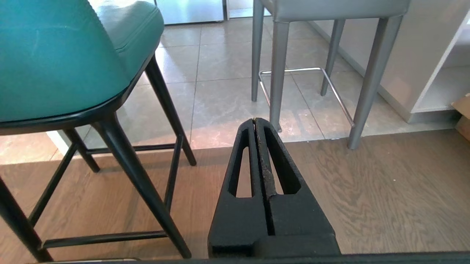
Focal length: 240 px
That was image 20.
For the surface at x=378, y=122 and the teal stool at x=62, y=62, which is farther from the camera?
The surface at x=378, y=122.

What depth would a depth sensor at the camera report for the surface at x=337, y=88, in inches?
Approx. 55.2 in.

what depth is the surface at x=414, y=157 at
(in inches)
Approx. 38.9 in.

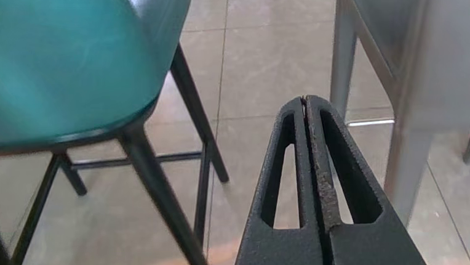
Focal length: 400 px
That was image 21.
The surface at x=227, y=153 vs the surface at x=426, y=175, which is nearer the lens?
The surface at x=426, y=175.

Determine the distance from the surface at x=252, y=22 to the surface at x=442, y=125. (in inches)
Approx. 56.9 in.

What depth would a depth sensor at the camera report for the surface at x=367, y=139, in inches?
Approx. 47.1 in.

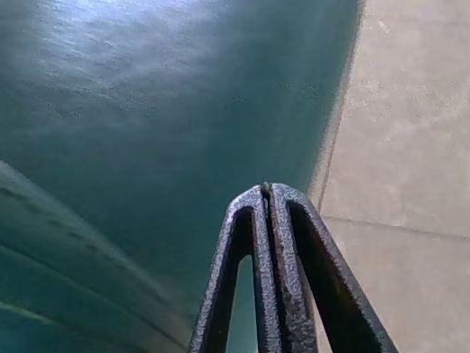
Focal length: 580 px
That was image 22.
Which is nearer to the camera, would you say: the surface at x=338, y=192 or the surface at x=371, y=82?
The surface at x=338, y=192.

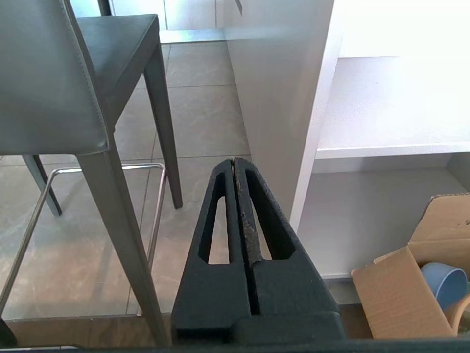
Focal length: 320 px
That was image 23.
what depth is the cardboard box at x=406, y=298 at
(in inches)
Approx. 23.5 in.

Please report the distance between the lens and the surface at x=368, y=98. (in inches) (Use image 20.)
Approx. 33.9 in.

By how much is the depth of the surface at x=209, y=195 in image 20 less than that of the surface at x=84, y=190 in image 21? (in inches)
11.1 in.

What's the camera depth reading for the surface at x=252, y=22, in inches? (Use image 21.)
Approx. 70.4 in.

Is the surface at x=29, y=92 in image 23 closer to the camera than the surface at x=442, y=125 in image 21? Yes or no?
Yes.

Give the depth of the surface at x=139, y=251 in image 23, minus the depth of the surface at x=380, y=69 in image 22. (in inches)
-29.9 in.

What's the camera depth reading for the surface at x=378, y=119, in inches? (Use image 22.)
Approx. 45.1 in.

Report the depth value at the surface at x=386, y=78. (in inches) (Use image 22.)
Approx. 48.3 in.

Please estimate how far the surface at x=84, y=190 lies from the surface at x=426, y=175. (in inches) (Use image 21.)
Approx. 38.1 in.

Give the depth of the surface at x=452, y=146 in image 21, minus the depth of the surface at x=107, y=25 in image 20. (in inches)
27.9 in.

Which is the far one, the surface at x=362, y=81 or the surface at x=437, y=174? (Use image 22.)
The surface at x=362, y=81.

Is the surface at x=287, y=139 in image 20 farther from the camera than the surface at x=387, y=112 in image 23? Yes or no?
Yes.

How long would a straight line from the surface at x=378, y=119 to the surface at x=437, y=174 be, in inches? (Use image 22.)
Approx. 6.8 in.

